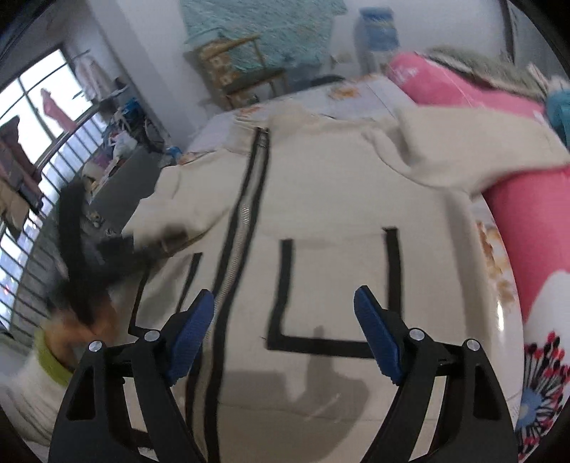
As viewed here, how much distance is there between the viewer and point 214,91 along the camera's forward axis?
5.339 feet

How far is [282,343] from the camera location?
18.0cm

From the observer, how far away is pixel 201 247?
0.928ft

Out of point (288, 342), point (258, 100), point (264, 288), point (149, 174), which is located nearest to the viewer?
point (288, 342)

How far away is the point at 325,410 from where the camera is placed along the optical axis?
133mm

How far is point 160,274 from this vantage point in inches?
11.17

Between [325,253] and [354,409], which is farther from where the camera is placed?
[325,253]

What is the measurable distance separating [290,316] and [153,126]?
2.157m

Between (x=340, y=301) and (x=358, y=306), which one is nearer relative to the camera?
(x=358, y=306)

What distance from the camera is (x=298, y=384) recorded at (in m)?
0.154

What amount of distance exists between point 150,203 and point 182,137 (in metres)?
1.553

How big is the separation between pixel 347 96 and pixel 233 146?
0.300m

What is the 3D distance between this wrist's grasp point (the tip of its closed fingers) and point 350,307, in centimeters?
8.2

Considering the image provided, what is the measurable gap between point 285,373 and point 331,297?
8.1cm

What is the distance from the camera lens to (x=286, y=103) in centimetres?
35.2

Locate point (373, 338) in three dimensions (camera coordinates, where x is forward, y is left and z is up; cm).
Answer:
(8.3, -4.0, -4.6)

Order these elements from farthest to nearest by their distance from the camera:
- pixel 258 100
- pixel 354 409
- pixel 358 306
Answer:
pixel 258 100, pixel 354 409, pixel 358 306

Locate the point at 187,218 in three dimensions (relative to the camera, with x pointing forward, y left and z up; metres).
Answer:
(0.309, 0.143, 0.025)

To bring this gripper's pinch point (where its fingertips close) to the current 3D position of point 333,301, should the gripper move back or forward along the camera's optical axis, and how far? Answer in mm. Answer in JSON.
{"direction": "forward", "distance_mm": 59}

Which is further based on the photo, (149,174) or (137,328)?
(149,174)

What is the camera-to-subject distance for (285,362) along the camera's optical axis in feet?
0.554

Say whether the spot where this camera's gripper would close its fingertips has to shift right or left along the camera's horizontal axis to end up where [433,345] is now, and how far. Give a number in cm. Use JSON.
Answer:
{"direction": "right", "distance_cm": 5.7}

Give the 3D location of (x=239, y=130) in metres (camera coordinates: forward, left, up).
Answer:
(0.374, 0.079, 0.197)

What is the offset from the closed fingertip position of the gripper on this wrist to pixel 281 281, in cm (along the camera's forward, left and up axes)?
(8.8, 0.2, -0.9)

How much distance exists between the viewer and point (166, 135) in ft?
5.285

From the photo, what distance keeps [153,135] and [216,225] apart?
2.040 m

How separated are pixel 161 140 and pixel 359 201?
210.3 cm
